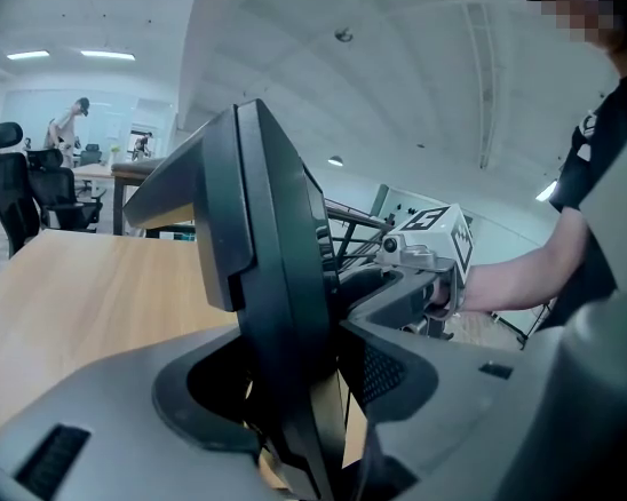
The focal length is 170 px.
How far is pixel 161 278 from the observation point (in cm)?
37.6

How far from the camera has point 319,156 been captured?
5.77 meters

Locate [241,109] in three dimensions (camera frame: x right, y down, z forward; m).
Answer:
(-0.036, -0.074, 0.070)

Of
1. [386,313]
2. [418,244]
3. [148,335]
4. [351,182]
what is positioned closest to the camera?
[386,313]

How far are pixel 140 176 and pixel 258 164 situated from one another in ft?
2.38

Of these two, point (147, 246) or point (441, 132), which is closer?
point (147, 246)

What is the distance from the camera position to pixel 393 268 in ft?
0.63

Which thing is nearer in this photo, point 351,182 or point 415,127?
point 415,127

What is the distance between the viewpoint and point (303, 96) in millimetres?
3163

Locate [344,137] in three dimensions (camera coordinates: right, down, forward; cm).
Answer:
(99.4, -332.9, 454.0)

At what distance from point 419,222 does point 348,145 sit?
580.1 cm

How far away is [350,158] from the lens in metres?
5.48

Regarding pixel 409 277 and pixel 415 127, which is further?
pixel 415 127

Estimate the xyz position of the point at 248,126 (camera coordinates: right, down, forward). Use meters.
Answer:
(-0.031, -0.062, 0.070)

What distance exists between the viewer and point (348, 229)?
152.9 centimetres

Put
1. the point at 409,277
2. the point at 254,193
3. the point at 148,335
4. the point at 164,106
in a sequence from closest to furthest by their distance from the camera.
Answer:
the point at 254,193
the point at 409,277
the point at 148,335
the point at 164,106

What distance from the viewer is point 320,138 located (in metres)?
4.85

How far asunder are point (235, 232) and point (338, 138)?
227.24 inches

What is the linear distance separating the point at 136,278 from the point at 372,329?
0.55m

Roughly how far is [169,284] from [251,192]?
1.574 ft

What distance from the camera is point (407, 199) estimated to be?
6.36m

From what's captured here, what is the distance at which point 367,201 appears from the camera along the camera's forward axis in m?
6.64

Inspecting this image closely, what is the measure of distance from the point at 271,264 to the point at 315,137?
5974 millimetres
